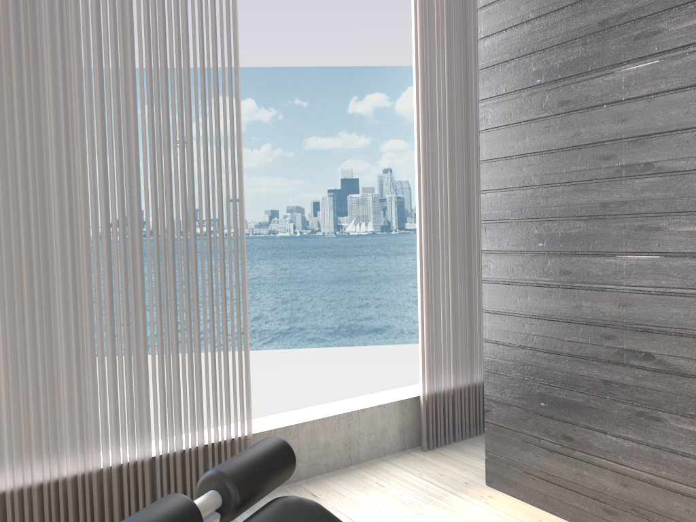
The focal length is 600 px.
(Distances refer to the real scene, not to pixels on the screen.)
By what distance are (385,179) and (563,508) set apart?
2998cm

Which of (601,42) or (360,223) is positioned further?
(360,223)

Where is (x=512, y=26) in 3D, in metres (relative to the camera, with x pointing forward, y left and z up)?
(2.37, -0.65, 0.92)

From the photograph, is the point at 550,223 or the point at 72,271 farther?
the point at 550,223

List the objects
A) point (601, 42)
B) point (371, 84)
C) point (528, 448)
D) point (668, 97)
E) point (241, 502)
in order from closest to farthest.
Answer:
point (241, 502), point (668, 97), point (601, 42), point (528, 448), point (371, 84)

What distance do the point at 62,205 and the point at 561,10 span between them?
6.26 ft

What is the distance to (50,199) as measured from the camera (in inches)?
81.2

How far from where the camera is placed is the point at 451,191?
308cm

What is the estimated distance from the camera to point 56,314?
2.08m

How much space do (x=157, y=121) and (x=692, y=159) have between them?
5.94ft

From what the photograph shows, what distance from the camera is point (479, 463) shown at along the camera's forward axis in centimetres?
285

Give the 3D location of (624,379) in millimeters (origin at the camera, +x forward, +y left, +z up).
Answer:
(2046, -940, -403)

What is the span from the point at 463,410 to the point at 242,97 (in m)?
30.0

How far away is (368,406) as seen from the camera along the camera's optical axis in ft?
9.62

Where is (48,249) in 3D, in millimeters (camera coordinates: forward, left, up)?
(2037, 1012, 40)

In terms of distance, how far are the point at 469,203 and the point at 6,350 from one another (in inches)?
86.6

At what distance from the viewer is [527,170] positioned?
234 centimetres

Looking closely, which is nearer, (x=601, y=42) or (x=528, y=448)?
(x=601, y=42)

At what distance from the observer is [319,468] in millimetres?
2762

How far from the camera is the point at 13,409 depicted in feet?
6.53

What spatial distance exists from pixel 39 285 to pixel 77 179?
0.39 m

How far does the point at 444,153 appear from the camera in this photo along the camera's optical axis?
3.05m

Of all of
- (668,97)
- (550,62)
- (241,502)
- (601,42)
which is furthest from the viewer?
(550,62)
